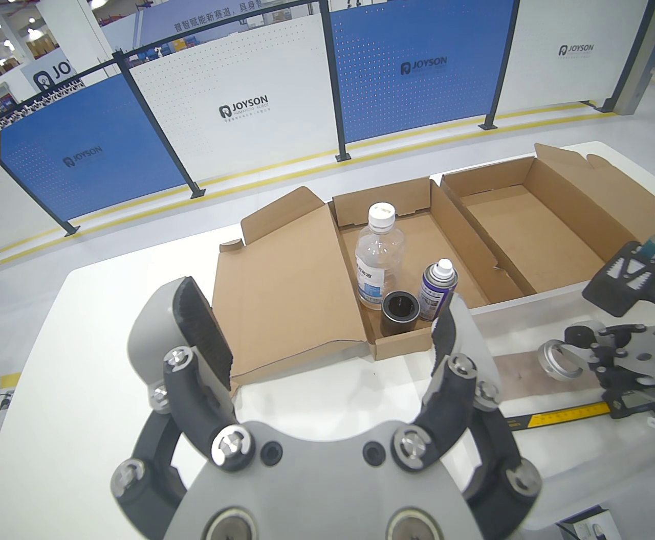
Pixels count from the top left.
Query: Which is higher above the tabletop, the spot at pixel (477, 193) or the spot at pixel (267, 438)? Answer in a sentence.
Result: It's the spot at pixel (267, 438).
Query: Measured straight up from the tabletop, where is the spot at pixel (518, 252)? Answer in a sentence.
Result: It's 0 mm up.
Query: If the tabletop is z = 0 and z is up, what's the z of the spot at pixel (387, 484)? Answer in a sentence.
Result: It's 297 mm up.
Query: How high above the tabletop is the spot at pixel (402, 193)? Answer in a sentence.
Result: It's 45 mm up.
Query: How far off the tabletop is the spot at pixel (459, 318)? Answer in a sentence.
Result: Its height is 269 mm.
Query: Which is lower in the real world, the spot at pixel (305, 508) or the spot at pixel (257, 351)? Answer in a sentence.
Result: It's the spot at pixel (257, 351).
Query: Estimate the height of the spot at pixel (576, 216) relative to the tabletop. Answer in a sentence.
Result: It's 22 mm up.
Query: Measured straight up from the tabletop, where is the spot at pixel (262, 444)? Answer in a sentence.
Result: Its height is 299 mm.
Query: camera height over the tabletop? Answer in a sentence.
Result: The camera is at 371 mm.
